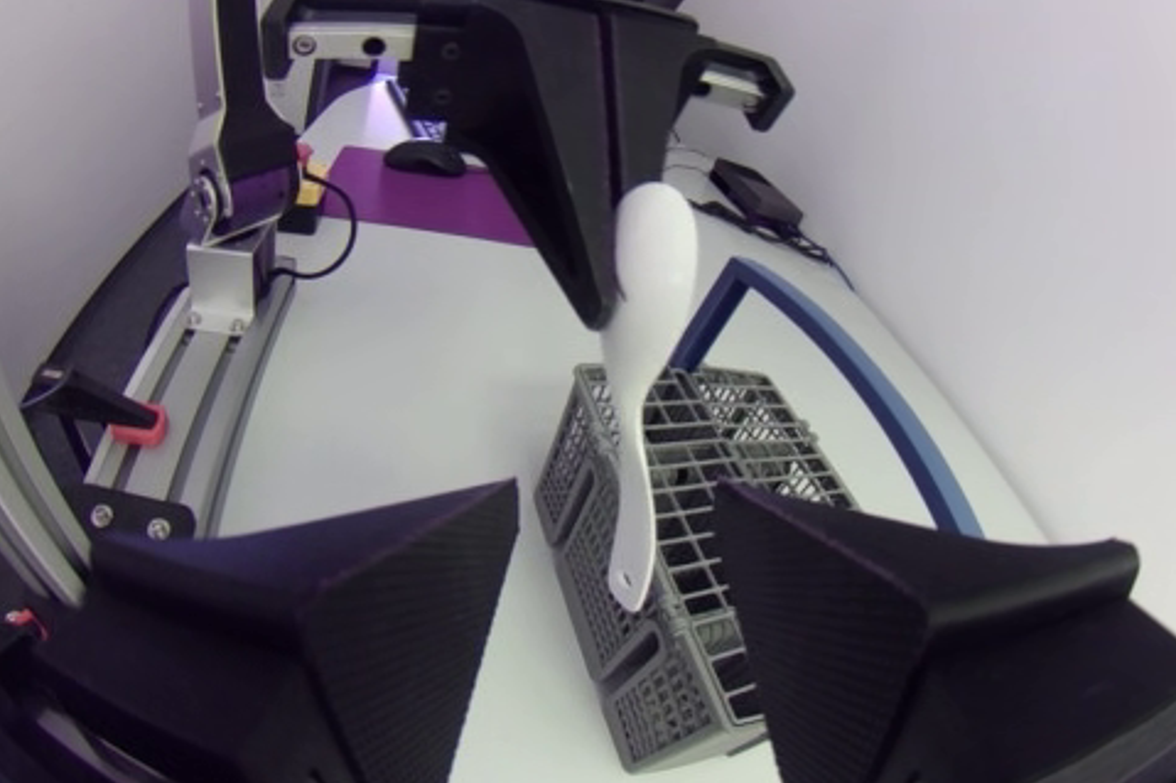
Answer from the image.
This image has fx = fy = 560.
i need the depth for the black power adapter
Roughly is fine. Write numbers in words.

Forty-two inches.

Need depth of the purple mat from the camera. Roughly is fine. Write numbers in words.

Twenty-eight inches.

